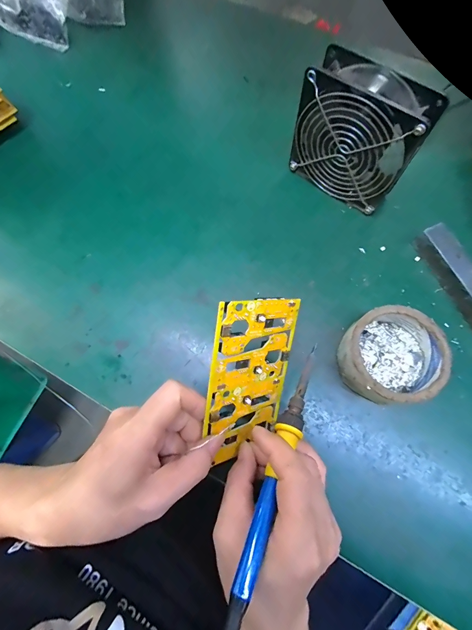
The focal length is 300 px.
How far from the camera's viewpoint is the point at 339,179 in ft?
1.084

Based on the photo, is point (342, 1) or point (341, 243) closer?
point (341, 243)

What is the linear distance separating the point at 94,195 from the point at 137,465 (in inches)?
12.47

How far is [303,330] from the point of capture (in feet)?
1.031

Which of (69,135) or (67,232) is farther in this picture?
(69,135)

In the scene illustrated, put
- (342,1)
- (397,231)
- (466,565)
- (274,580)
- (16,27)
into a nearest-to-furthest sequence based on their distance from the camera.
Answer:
(274,580)
(466,565)
(397,231)
(16,27)
(342,1)

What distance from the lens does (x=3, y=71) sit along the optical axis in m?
0.438

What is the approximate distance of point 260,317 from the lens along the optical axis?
22.0cm

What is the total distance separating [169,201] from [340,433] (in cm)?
32.4

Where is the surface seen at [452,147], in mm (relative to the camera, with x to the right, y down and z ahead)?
(271, -209, 370)

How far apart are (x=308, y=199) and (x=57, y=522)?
381 millimetres

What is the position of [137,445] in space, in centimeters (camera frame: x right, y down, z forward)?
(-6.2, 8.2, 18.7)

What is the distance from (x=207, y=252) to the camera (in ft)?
1.132

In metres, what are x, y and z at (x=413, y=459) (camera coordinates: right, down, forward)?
(0.165, 0.134, 0.275)

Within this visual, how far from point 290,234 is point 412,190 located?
6.30 inches

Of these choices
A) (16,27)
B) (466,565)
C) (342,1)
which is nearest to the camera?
(466,565)

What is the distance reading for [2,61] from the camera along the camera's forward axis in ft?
1.468

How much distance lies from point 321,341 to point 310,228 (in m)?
0.134

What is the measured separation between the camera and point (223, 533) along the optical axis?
0.209 metres

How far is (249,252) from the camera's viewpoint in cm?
34.1

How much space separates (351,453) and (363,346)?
102 mm

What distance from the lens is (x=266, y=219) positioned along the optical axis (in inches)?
13.75

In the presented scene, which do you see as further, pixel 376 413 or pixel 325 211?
pixel 325 211
